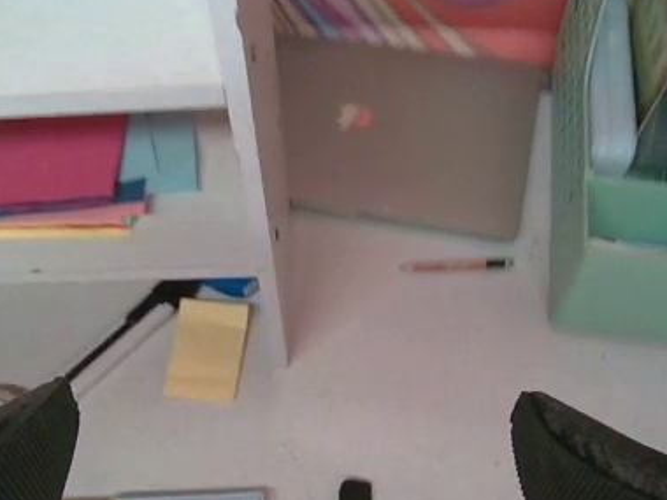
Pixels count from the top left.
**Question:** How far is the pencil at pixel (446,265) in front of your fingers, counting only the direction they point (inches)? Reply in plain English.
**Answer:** Along the gripper's pointing direction, the pencil at pixel (446,265) lies ahead of the fingertips by 11.6 inches.

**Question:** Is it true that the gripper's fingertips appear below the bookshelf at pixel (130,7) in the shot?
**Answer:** Yes.

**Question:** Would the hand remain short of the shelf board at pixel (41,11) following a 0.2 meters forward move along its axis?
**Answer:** Yes

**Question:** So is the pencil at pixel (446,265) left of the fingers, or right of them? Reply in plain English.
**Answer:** Relative to the end effector, the pencil at pixel (446,265) falls on the right.

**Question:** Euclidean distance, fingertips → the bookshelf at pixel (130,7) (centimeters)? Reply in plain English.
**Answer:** The gap between the jaw tips and the bookshelf at pixel (130,7) is about 25.2 centimeters.

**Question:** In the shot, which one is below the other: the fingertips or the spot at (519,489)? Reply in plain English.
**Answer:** In the shot, the spot at (519,489) is below the fingertips.

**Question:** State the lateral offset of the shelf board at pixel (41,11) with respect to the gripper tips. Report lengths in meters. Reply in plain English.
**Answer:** The sideways correction needed to align the end effector with the shelf board at pixel (41,11) is 0.124 meters left.

